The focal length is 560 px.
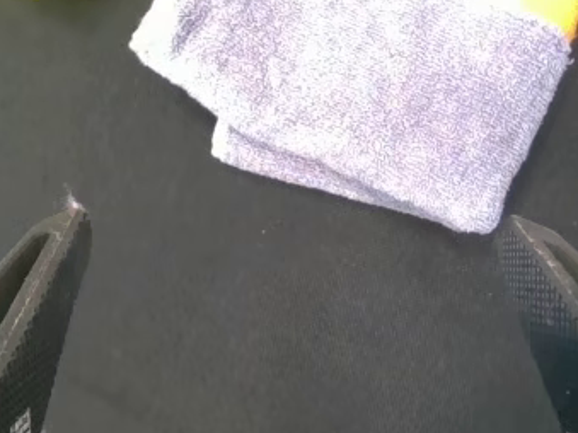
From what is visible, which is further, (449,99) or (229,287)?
(229,287)

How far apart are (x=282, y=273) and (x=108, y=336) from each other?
0.328 feet

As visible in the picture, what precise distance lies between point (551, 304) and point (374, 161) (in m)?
0.140

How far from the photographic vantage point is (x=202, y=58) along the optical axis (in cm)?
23.4

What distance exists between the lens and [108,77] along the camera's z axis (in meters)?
0.292

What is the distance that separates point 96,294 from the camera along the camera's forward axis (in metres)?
0.290

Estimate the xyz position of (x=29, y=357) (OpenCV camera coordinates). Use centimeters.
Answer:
(-4.4, 2.4, 8.9)

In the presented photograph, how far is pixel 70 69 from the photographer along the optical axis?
0.960ft

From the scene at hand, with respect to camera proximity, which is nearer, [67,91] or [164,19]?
[164,19]

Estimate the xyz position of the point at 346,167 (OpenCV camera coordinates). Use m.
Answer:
(0.024, -0.020, 0.241)

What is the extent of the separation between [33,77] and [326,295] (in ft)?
0.638

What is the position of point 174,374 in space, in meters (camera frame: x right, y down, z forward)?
(-0.061, 0.084, 0.288)

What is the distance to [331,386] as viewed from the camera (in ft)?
0.934

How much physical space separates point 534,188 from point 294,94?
0.131 metres

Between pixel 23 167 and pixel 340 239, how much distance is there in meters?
0.174

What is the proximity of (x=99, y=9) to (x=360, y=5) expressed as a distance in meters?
0.140

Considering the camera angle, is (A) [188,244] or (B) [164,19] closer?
(B) [164,19]

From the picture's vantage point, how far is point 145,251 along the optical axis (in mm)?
290

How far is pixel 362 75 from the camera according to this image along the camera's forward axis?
241 mm

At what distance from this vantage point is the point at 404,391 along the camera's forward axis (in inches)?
11.15

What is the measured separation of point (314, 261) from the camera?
28.6 cm
